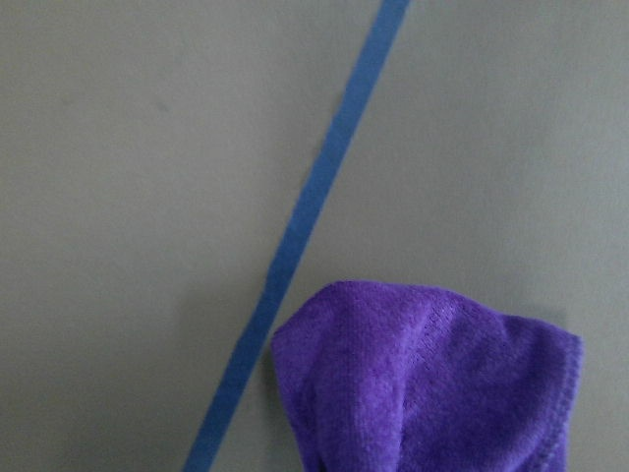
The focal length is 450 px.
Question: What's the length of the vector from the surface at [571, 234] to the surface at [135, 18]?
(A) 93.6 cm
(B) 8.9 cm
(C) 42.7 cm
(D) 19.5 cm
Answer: D

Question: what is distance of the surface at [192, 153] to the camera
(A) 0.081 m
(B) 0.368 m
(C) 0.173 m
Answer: C

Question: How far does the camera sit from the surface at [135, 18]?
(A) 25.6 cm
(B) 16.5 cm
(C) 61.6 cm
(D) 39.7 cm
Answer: B

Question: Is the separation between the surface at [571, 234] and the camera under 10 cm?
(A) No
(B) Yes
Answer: A

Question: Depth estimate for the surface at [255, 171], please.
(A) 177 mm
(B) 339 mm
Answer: A

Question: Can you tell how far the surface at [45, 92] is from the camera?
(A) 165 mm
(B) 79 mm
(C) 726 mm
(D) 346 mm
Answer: A

